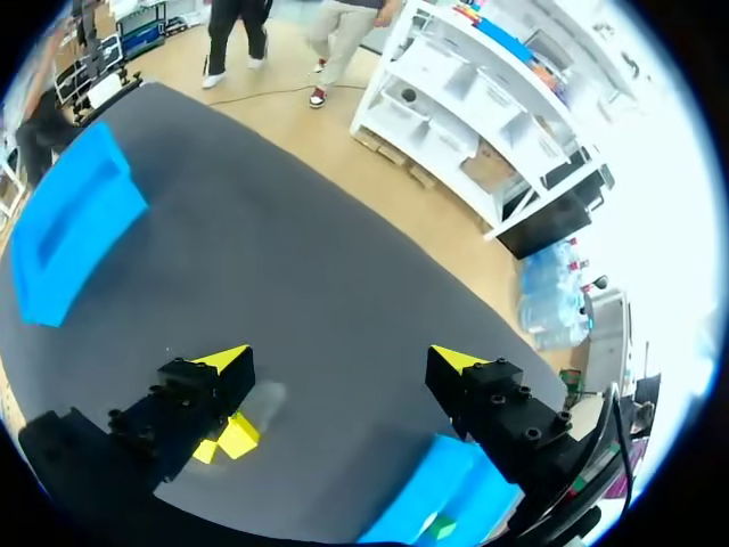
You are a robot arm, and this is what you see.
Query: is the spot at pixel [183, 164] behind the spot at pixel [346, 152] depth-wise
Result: no
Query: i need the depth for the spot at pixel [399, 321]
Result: ~9.8 inches
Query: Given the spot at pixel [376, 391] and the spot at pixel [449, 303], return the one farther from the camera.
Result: the spot at pixel [449, 303]
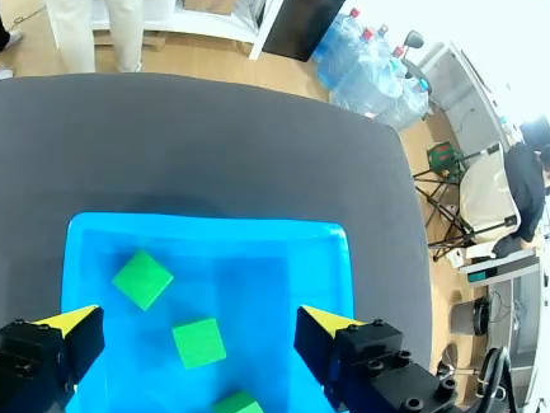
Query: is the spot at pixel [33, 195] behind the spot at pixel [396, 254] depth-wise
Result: no
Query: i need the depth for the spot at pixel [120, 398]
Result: ~5.3 inches
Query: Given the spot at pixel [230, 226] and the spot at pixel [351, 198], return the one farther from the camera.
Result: the spot at pixel [351, 198]
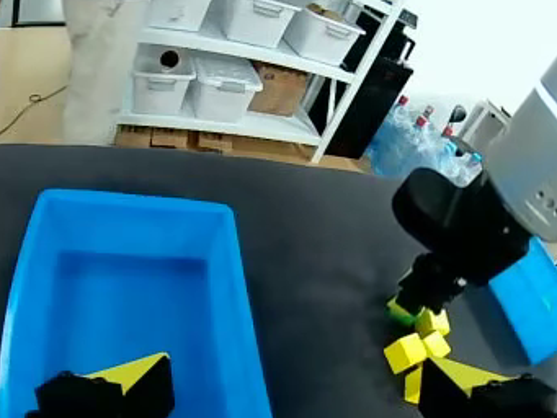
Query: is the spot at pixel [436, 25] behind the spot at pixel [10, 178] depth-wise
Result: yes
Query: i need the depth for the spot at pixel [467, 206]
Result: ~9.9 inches
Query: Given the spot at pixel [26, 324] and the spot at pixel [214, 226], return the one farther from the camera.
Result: the spot at pixel [214, 226]
